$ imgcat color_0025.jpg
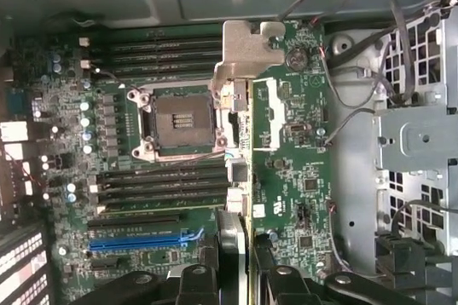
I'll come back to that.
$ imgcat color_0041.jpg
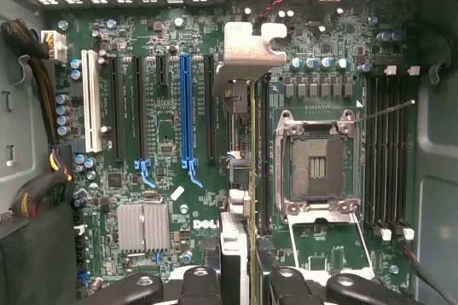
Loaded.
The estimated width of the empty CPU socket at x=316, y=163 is 5.0 cm.
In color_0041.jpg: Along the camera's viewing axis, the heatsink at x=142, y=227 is 29.9 cm out.
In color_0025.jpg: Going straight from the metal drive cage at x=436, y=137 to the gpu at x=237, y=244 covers 20.3 cm.
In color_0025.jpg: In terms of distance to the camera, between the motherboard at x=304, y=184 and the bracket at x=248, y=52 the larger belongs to the motherboard.
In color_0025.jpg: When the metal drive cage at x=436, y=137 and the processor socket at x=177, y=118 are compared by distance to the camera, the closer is the metal drive cage.
